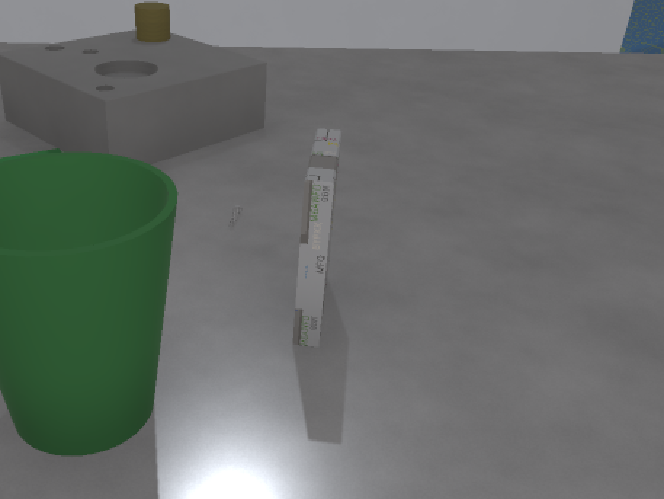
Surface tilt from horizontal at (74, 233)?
Around 82°
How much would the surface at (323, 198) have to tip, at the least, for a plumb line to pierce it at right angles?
Around 89°
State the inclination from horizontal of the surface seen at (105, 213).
Around 82°
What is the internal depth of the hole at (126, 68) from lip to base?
Around 0.008 meters
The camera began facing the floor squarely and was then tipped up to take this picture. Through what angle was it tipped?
Around 60°
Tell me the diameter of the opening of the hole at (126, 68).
Around 0.043 meters
